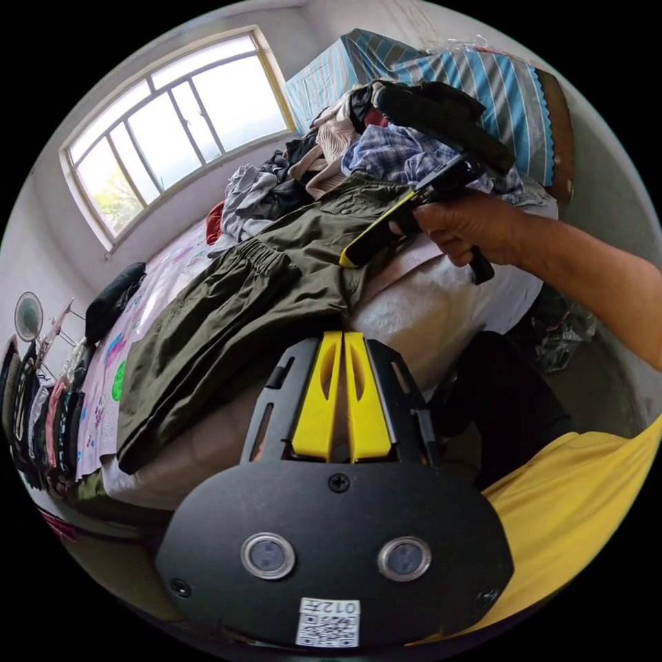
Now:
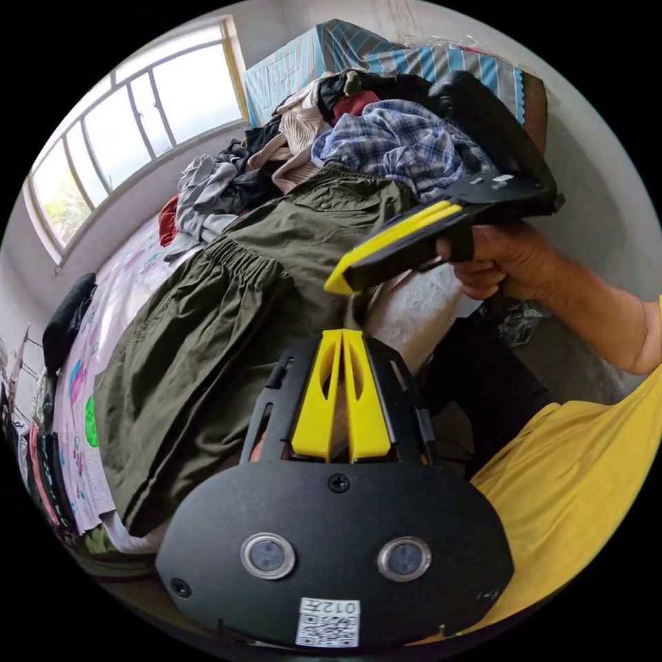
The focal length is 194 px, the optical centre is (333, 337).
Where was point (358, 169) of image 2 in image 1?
[382, 178]
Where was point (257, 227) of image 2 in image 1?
[284, 230]
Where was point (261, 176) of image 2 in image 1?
[296, 186]
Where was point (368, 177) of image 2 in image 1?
[389, 184]
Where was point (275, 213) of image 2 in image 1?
[302, 218]
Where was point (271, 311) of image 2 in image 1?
[277, 292]
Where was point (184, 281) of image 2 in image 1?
[217, 271]
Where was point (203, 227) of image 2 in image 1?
[242, 230]
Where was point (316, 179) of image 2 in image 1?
[342, 188]
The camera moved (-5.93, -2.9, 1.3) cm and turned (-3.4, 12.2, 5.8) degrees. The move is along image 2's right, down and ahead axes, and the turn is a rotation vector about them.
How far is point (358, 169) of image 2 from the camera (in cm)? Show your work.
Match in image 1: (382, 178)
Lens distortion: too large to triangulate
Estimated depth ≈ 34.1 cm
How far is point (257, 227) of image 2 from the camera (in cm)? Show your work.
Match in image 1: (284, 230)
Lens distortion: too large to triangulate
Estimated depth ≈ 29.2 cm
